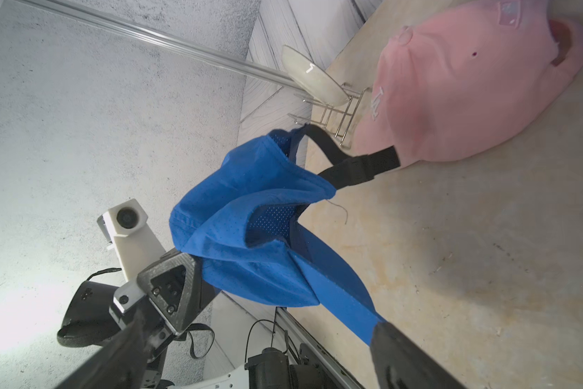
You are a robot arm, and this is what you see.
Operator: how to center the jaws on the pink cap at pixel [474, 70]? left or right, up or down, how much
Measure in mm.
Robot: To face the pink cap at pixel [474, 70] head-on, the hand should translate 197 mm right and 84 mm up.
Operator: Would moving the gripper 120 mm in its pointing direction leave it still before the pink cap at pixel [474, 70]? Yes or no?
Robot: Yes.
